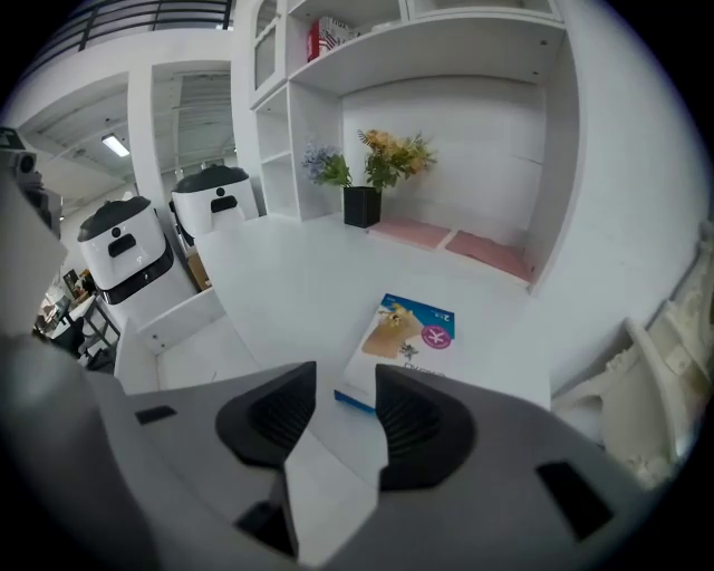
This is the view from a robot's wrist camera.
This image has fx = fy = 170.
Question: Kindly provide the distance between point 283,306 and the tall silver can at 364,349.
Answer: not in frame

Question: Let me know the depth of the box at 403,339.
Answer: 16.0 cm

